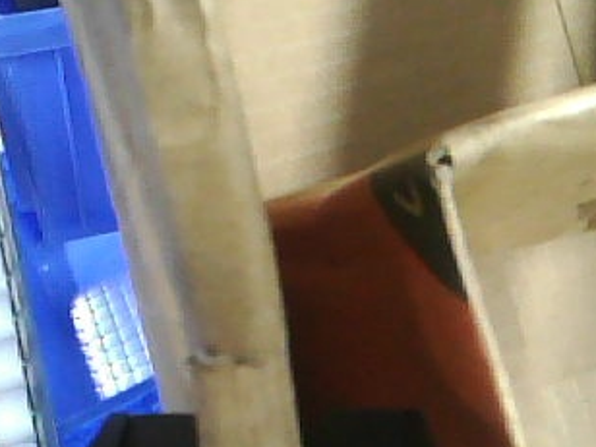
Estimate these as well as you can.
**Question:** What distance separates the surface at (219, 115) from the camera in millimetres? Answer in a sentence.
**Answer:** It's about 88 mm away.

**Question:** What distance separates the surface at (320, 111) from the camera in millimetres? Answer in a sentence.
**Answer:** It's about 284 mm away.

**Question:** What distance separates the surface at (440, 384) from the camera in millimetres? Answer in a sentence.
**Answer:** It's about 131 mm away.

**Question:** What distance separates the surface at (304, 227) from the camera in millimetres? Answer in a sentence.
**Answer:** It's about 153 mm away.

